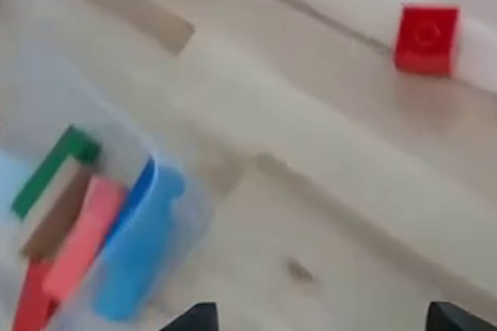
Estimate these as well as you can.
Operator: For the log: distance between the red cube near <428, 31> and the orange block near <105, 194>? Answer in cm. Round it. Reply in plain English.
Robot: Taking depth into account, the red cube near <428, 31> and the orange block near <105, 194> are 21 cm apart.
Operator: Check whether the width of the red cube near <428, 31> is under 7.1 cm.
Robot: Yes.
